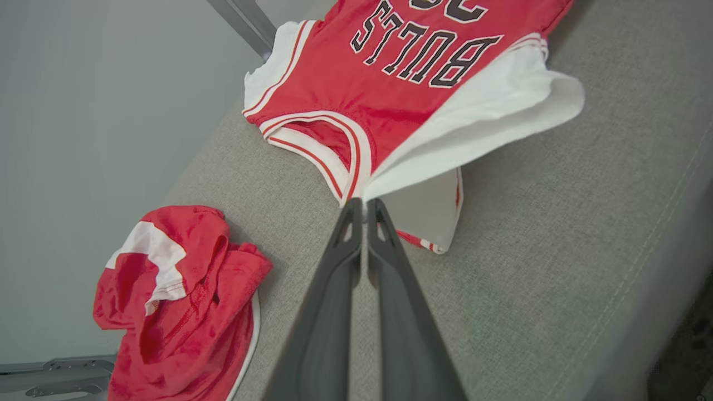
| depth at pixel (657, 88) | 19.2 cm |
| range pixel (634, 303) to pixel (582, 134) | 11.9 cm |
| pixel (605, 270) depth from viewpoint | 17.4 cm |
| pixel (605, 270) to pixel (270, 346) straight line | 26.2 cm |
